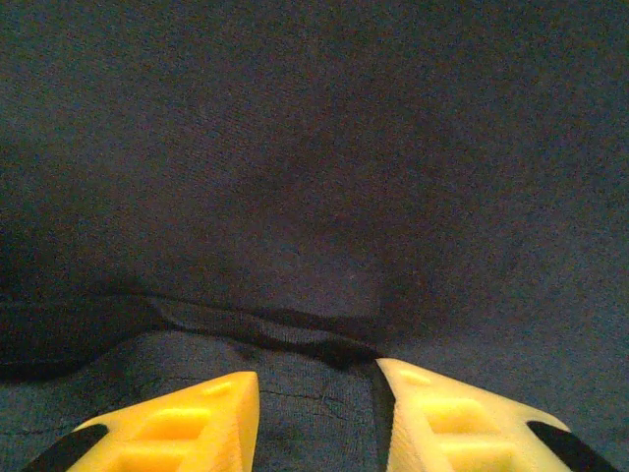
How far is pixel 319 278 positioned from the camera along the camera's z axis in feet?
0.33

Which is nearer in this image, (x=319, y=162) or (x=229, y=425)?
(x=229, y=425)

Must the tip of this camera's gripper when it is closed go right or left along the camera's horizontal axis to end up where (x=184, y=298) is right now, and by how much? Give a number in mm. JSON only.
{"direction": "left", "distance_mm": 35}

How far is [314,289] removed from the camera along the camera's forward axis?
0.10 m

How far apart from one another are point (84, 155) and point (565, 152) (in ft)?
0.36

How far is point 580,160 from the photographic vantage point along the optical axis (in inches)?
3.31

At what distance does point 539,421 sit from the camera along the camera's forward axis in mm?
62

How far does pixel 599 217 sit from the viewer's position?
88 millimetres

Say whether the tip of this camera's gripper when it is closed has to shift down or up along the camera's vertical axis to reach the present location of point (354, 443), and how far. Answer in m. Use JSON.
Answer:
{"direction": "down", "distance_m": 0.023}

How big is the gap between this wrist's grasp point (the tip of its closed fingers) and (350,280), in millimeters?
26

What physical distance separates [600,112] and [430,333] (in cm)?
6.3

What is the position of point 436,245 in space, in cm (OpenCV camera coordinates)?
(3.1, 0.2, 9.4)

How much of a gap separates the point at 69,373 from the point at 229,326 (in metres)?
0.05

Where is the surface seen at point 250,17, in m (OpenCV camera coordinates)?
(-0.013, -0.047, 0.082)

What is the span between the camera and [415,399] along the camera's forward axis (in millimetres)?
71

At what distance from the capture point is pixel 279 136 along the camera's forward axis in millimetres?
89

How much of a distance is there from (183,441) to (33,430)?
0.250 ft

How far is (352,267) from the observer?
0.10 meters

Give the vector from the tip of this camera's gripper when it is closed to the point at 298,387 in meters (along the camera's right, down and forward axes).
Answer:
(-0.004, 0.006, 0.011)

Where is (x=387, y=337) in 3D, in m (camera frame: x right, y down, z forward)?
(0.021, 0.027, 0.104)

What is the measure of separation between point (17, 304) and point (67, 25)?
7.6 cm

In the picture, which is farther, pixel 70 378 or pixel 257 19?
pixel 70 378

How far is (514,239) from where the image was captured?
0.09 m

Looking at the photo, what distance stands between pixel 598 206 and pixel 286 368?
8.5 cm
